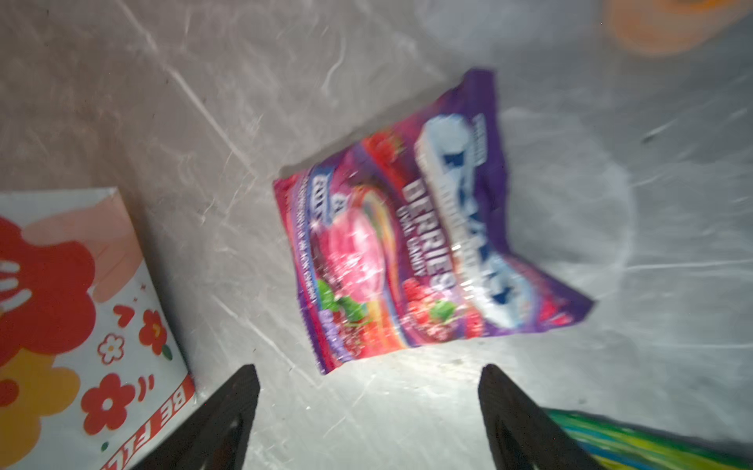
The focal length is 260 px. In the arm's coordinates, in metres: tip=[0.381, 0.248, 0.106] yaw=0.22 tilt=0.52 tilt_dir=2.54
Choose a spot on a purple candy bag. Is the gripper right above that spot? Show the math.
Purple candy bag: pixel (411, 275)
Where the gripper would land: (402, 312)
Gap right in the picture ≈ 0.005 m
Gap up in the picture ≈ 0.021 m
Picture right, in the arm's axes = (cos(yaw), sin(yaw)) = (cos(0.22), sin(0.22)) = (0.976, 0.218)
Picture up, in the arm's axes = (-sin(yaw), cos(yaw)) = (-0.218, 0.976)
Move = gap right · picture right + gap up · picture up = 0.005 · (0.976, 0.218) + 0.021 · (-0.218, 0.976) = (0.000, 0.022) m
Target = tip + move = (0.381, 0.248) + (0.000, 0.022) = (0.381, 0.270) m
Distance to move = √(0.000² + 0.022²) = 0.022 m
Lined up (within 0.02 m)? 0.022 ≥ 0.02, so no
